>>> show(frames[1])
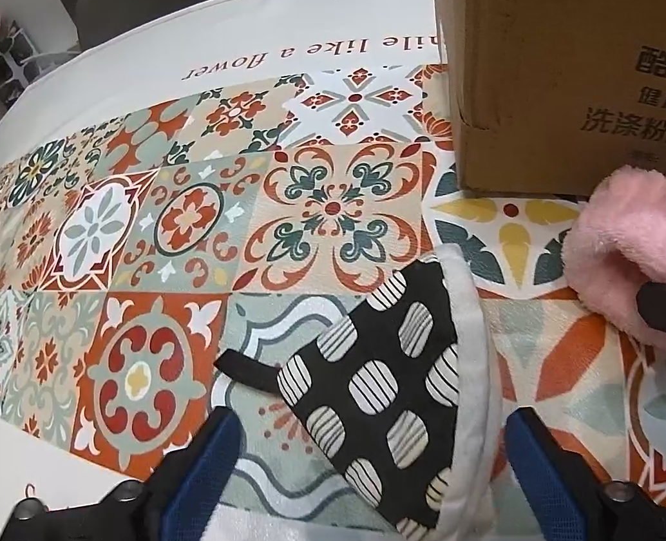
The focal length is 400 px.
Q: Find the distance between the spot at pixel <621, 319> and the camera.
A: It's about 129 millimeters away.
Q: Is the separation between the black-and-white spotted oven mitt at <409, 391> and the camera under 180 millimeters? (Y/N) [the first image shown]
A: Y.
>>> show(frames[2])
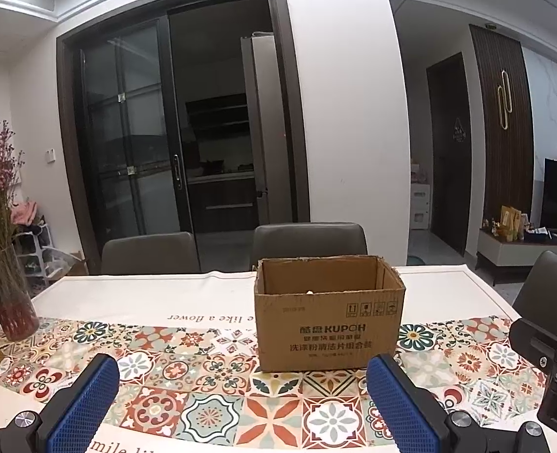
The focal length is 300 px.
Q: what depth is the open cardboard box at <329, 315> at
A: Roughly 429 millimeters.
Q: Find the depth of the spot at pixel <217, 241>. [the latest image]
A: Roughly 3509 millimeters from the viewpoint.
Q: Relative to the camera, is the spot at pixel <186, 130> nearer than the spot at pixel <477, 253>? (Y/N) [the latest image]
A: N.
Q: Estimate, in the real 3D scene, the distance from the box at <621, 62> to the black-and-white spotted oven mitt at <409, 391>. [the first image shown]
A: About 142 millimeters apart.
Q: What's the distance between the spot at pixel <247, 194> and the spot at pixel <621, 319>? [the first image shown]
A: roughly 203 millimeters
